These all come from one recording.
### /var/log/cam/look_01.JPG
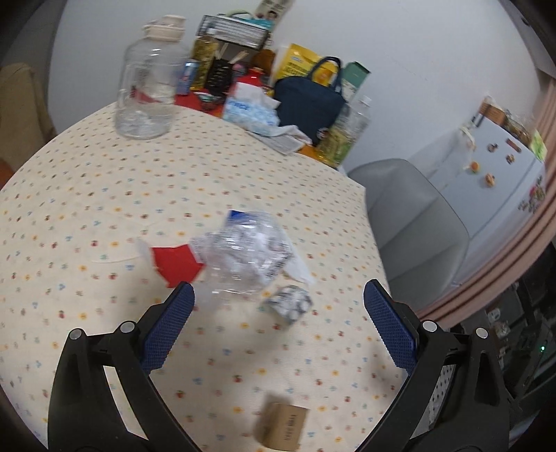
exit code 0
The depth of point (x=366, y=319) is 10.6 inches.
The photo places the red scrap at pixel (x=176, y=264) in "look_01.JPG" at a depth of 8.0 inches.
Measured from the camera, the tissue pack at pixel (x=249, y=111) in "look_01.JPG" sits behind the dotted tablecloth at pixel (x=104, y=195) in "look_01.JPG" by 10.3 inches.
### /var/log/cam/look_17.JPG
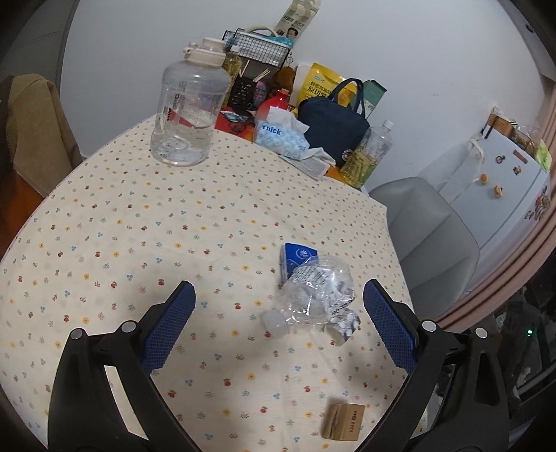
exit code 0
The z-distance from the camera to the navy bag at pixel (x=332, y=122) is 22.7 inches.
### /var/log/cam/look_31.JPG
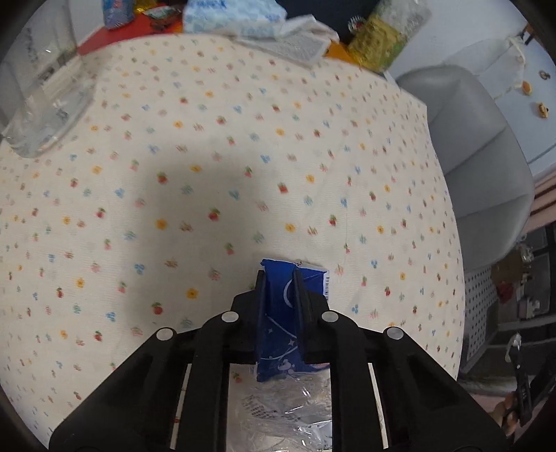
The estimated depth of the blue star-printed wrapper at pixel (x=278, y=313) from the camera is 4.4 inches.
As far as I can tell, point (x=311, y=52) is 9.4 inches from the camera.
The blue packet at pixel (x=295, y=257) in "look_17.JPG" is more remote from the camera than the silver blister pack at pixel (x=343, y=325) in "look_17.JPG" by 2.2 inches.
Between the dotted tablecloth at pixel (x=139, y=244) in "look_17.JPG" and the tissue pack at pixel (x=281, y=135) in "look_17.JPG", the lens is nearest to the dotted tablecloth.
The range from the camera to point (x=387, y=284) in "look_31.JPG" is 6.4 inches.
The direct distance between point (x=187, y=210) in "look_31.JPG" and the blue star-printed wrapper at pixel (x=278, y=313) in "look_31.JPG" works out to 3.4 inches.
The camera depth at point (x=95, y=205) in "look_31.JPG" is 4.5 inches.
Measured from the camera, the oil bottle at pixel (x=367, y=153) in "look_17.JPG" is 21.9 inches away.
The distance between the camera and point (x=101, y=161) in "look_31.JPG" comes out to 4.8 inches.
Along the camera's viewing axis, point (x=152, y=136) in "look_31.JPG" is 5.5 inches out.
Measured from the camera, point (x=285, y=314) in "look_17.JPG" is 9.4 inches away.
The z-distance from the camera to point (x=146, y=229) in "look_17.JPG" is 9.3 inches.
